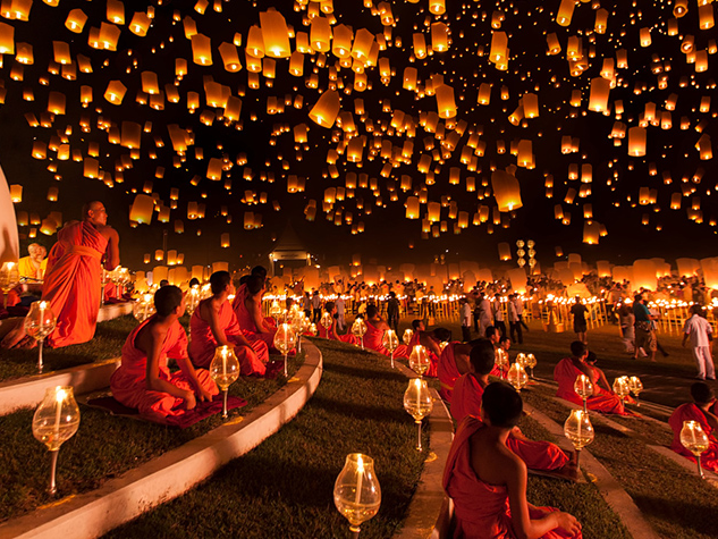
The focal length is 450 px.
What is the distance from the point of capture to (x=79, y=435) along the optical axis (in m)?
3.26

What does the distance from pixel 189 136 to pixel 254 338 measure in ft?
35.5

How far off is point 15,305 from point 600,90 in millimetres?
11709

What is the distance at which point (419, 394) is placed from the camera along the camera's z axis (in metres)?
3.79

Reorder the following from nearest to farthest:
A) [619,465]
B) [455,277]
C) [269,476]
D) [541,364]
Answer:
1. [269,476]
2. [619,465]
3. [541,364]
4. [455,277]

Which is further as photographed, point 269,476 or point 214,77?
point 214,77

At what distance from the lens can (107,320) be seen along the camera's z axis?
731cm

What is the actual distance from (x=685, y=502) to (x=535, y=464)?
1693 mm

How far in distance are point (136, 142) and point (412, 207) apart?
29.4 feet

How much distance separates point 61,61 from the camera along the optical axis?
381 inches

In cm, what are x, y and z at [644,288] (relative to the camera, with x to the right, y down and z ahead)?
(1562, 106, 2454)

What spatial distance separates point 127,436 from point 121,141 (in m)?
9.55

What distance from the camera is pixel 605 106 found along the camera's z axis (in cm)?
1030

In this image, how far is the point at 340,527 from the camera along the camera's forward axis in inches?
109

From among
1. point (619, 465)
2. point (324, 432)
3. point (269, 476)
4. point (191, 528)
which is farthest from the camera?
point (619, 465)

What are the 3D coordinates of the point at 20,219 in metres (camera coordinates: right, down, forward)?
(-10.81, -1.59, 14.24)

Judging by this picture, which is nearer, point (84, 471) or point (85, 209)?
point (84, 471)

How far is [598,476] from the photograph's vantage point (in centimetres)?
449

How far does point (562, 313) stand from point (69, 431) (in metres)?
31.7

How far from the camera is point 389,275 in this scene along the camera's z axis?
3211 centimetres

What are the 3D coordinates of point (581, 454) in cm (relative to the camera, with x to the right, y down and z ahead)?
(251, 209, 507)

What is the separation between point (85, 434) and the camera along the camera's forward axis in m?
3.30

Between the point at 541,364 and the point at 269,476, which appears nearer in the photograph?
the point at 269,476
